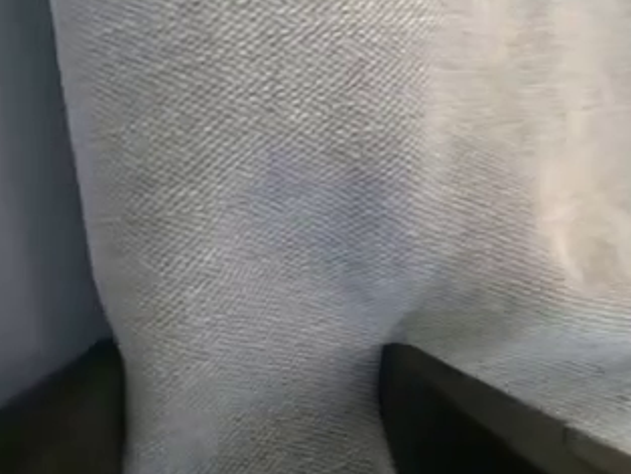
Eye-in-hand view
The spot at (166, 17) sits 9 cm from the camera.
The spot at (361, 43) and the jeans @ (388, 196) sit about 2 cm from each other.
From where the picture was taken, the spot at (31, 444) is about 6 cm away.
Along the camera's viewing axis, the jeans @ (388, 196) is 10 cm out.
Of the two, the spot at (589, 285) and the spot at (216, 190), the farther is the spot at (589, 285).
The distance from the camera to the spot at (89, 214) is 9 cm.
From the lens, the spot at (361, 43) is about 10 cm away.
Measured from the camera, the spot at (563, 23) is 14 cm away.
